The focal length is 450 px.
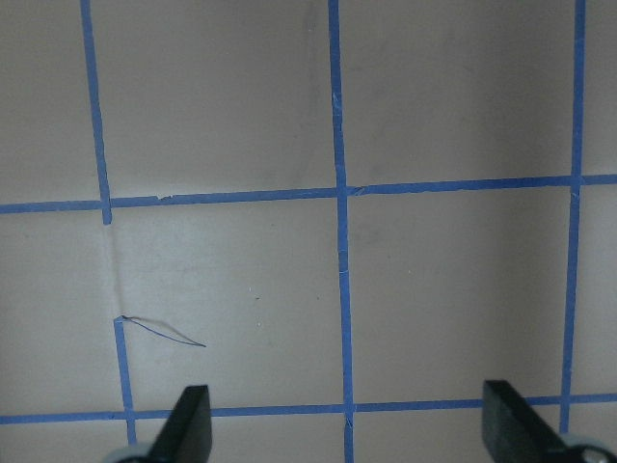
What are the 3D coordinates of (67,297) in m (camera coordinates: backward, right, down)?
(-0.482, -0.268, 0.075)

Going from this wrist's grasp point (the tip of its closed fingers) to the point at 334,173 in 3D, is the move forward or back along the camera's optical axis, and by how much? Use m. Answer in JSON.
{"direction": "forward", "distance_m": 0.299}

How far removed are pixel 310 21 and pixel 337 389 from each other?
38.7 cm

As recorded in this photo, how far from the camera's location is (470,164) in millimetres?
456

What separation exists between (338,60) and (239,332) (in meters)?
0.303

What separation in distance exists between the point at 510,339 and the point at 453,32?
12.80 inches

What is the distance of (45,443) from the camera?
0.510 metres

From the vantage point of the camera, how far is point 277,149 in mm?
456

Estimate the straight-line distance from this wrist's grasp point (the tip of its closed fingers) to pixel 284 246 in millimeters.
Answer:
317

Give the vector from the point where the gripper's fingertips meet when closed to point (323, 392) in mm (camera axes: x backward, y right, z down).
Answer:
(-336, -1, 122)

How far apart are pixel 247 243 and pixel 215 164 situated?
0.290ft

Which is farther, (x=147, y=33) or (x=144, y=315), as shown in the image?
(x=144, y=315)

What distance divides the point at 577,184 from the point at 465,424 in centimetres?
28.8

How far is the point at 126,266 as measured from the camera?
476 millimetres

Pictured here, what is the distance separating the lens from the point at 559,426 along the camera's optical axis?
499 millimetres

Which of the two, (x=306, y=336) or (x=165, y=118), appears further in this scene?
(x=306, y=336)

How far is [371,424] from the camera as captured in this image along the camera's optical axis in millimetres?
501

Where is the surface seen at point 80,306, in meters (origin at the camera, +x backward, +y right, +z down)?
(-0.483, -0.254, 0.085)

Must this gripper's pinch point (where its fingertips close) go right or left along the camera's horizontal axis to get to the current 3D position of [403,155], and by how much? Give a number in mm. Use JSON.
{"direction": "right", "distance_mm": 80}

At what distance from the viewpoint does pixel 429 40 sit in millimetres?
437

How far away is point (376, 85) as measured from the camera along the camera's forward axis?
0.445 m

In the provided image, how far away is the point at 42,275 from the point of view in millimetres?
479

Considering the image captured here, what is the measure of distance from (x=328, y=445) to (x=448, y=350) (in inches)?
6.85

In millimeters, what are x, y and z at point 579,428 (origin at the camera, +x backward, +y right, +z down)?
(-499, 299, 226)

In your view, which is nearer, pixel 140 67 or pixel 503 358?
pixel 140 67
